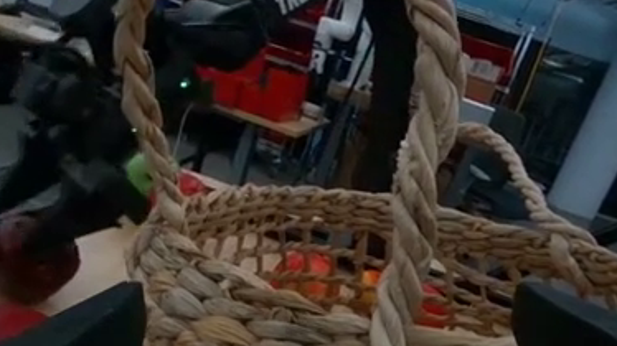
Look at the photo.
What's the camera's distance to the point at <126, 303>?
Options: 6.3 cm | 9.3 cm | 3.0 cm | 4.3 cm
9.3 cm
Is the point at <413, 216> nearer to the point the photo was taken from than the point at <545, 345>?
Options: Yes | No
No
Can you tell how far the point at <596, 17> is from the camera?
Options: 824.8 cm | 1322.9 cm | 514.2 cm
514.2 cm
How far does the point at <596, 17> sit from the point at <126, 303>?
Options: 987.5 cm | 1651.5 cm | 590.4 cm
590.4 cm
For this image, determine the depth of the point at <76, 7>.
Options: 112.3 cm | 69.2 cm | 42.6 cm
42.6 cm
Pick the farther one: the point at <287, 119> or the point at <497, 10>.
Options: the point at <287, 119> | the point at <497, 10>
the point at <497, 10>
What's the straight distance from the point at <287, 119> over to the point at <413, 216>?
Options: 428.2 cm | 226.4 cm | 63.3 cm | 119.7 cm
226.4 cm
